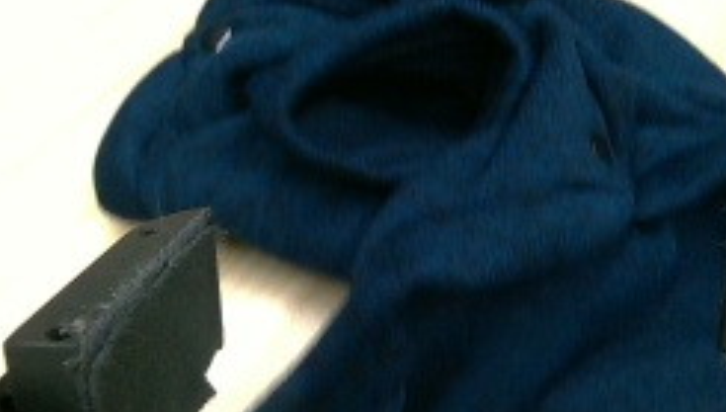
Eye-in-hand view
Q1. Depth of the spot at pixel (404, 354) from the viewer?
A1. Roughly 0.166 m from the viewpoint.

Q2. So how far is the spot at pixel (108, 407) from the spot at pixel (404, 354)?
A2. That's roughly 0.105 m.

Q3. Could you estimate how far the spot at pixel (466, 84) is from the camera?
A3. The spot at pixel (466, 84) sits about 0.231 m away.

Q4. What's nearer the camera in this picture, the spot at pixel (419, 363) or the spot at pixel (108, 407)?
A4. The spot at pixel (108, 407) is in front.

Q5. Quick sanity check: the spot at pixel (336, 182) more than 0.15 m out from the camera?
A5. Yes.

